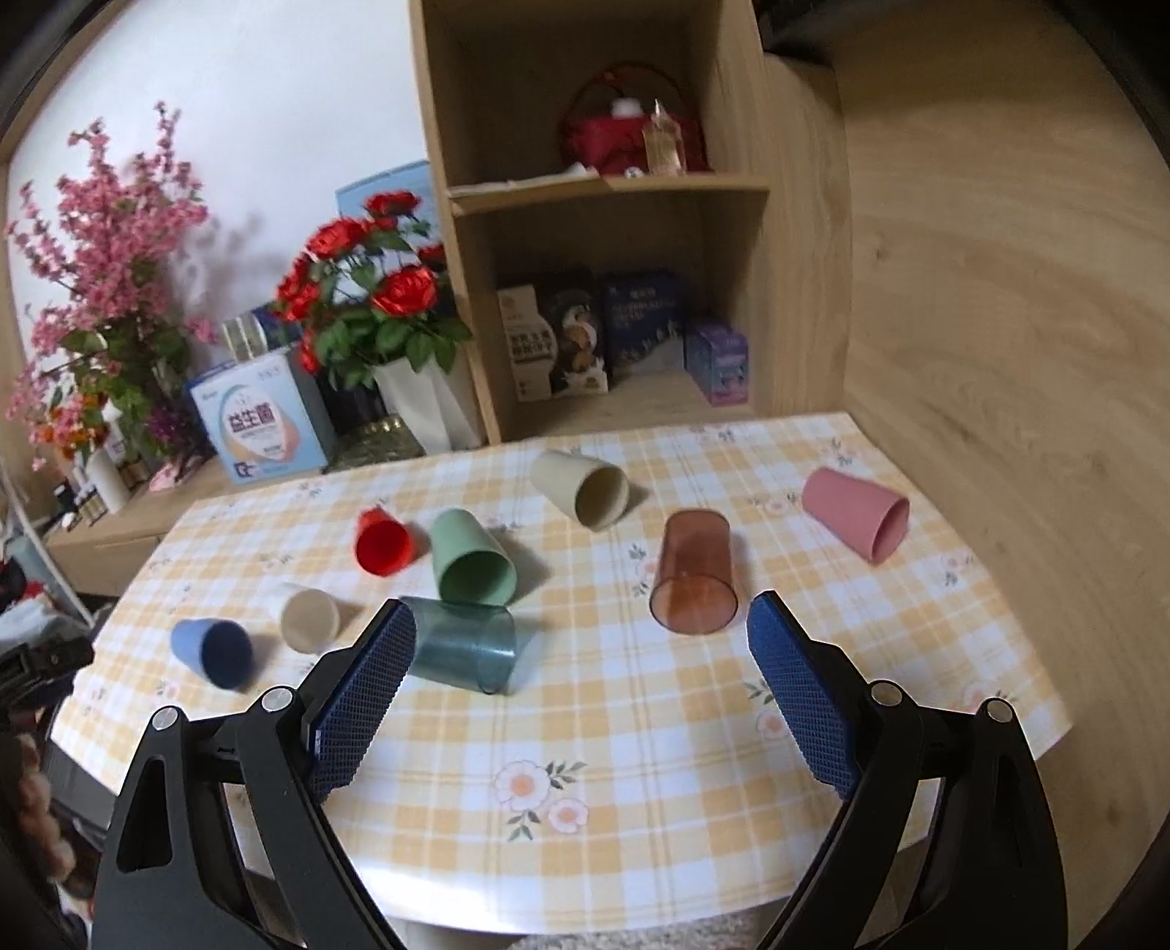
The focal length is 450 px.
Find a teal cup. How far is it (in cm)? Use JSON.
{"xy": [460, 644], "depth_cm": 29.5}
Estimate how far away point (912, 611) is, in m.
0.316
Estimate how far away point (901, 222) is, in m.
0.366
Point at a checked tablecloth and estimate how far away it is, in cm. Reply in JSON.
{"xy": [629, 723], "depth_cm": 29.2}
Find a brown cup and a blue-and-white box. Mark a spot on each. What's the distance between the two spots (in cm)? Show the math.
Brown cup: at (694, 570), depth ≈ 32.2 cm
Blue-and-white box: at (259, 419), depth ≈ 69.7 cm
Offset in the image plane ≈ 71.4 cm
Depth offset = 69.7 - 32.2 = 37.5 cm
Distance = √(offset in the image plane² + depth offset²) = √(71.4² + 37.5²) = 80.6 cm
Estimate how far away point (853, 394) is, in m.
0.589
